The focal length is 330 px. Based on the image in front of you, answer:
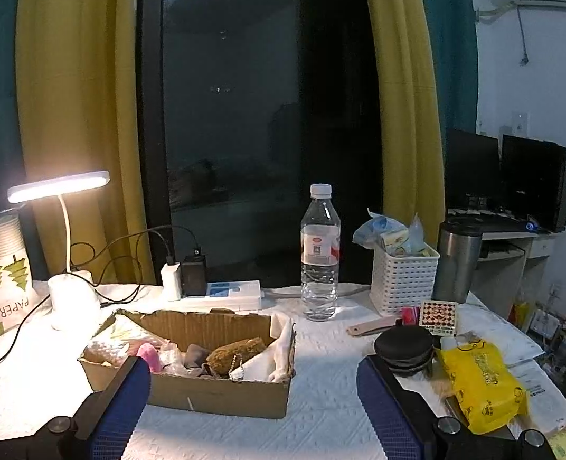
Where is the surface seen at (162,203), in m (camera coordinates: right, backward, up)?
(-0.354, -0.918, 0.086)

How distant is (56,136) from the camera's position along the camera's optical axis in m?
0.556

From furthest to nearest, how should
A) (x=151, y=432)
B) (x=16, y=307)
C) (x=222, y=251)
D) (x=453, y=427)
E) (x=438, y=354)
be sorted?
(x=222, y=251)
(x=16, y=307)
(x=438, y=354)
(x=151, y=432)
(x=453, y=427)

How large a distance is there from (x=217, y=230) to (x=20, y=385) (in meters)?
0.761

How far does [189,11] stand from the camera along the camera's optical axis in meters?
0.797

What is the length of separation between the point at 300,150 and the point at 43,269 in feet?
2.800

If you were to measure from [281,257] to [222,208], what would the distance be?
0.901 feet

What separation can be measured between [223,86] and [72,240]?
611mm

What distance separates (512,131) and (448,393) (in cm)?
184.4

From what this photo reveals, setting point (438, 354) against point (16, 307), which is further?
point (16, 307)

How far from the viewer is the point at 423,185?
3.443ft

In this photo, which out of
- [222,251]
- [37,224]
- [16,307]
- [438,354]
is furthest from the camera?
[222,251]

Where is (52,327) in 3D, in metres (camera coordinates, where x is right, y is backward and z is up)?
(-0.419, -0.465, -0.167)

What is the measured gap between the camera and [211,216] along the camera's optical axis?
3.298 ft

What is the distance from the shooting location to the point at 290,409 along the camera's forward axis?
0.344 meters

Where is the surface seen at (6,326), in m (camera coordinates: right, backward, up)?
(-0.510, -0.420, -0.162)

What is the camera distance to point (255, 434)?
1.004 ft

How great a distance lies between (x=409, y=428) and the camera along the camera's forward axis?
7.2cm

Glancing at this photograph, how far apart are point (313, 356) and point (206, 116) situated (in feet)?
2.460

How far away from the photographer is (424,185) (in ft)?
3.444

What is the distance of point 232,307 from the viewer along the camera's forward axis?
0.563 meters

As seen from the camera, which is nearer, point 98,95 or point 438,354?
point 438,354
